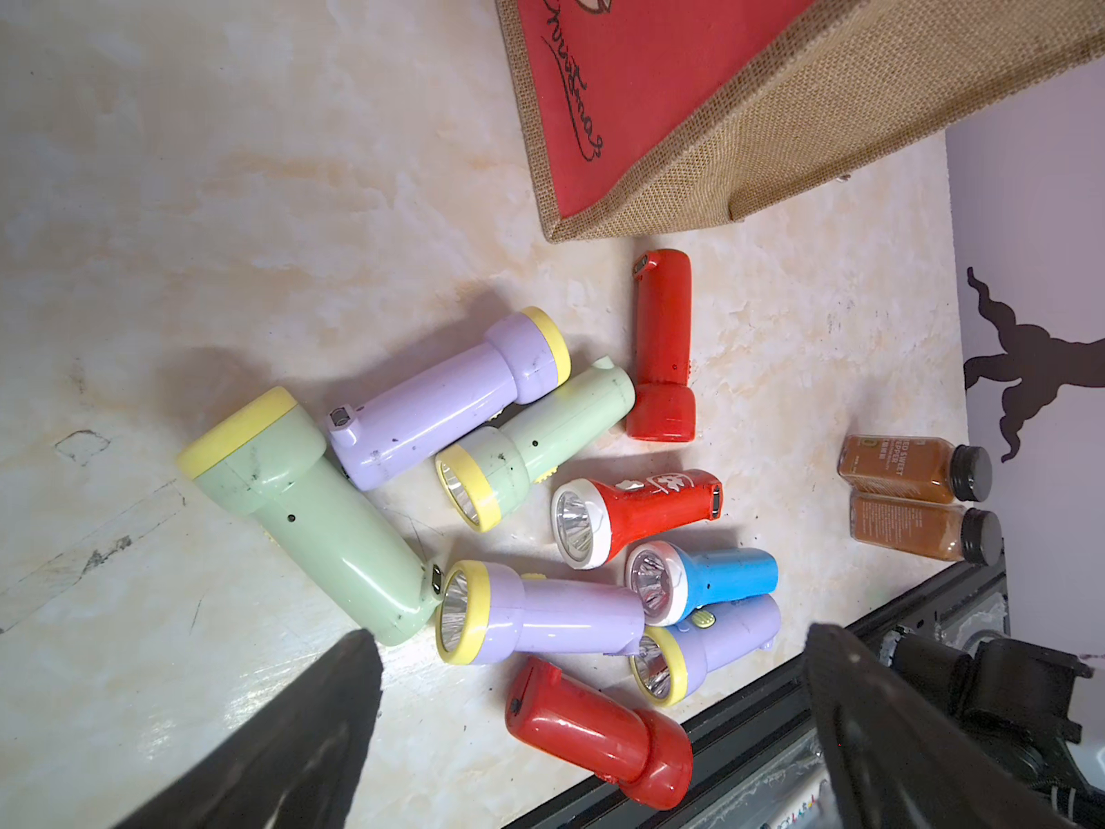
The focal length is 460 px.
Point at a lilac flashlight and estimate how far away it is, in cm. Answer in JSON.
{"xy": [405, 424], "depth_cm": 21.5}
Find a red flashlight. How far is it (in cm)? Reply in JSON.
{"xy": [631, 747], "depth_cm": 27.5}
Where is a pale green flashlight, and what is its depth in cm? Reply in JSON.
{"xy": [497, 461], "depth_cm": 22.9}
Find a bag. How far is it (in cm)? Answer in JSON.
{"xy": [695, 108], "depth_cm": 19.5}
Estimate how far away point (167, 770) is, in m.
0.194
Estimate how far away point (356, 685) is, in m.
0.089
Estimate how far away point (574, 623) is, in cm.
25.8
